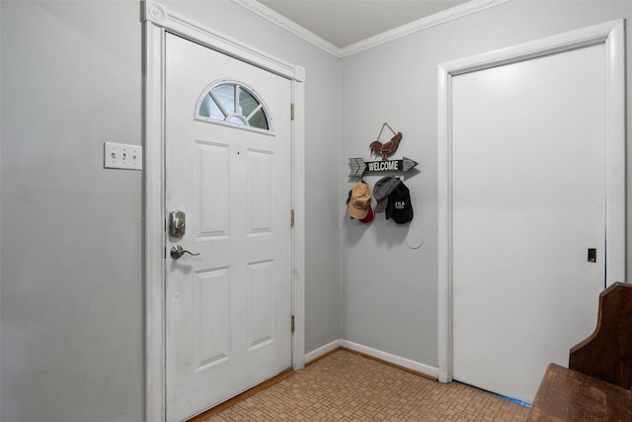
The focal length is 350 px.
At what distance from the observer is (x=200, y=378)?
1854 mm

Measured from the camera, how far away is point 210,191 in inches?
74.2

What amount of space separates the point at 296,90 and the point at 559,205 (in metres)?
1.71

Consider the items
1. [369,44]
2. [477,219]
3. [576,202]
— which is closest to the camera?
[576,202]

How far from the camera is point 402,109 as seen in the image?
2.40m

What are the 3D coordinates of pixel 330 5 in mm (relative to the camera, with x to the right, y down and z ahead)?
(88, -1261, 2133)

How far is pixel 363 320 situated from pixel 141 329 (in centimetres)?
157

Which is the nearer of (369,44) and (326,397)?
(326,397)

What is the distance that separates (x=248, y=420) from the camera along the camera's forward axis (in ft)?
5.98

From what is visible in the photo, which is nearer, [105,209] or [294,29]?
[105,209]

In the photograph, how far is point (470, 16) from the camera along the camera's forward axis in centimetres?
210

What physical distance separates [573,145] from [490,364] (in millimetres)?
1326

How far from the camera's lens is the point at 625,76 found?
165 centimetres

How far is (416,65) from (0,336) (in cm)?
254

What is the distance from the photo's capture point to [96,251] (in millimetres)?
1481

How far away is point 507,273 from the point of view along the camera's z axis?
6.66ft

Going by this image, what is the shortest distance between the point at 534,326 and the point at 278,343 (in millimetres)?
1522

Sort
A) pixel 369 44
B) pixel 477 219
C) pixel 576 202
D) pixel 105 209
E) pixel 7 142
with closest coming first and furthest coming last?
pixel 7 142 < pixel 105 209 < pixel 576 202 < pixel 477 219 < pixel 369 44

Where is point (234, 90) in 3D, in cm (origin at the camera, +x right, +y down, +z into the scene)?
(-47, -70, 201)

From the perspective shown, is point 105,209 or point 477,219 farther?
point 477,219

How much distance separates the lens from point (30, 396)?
1.32 m

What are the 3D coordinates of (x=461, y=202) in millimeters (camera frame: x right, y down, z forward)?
(915, -56, 2184)

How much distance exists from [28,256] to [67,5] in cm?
100
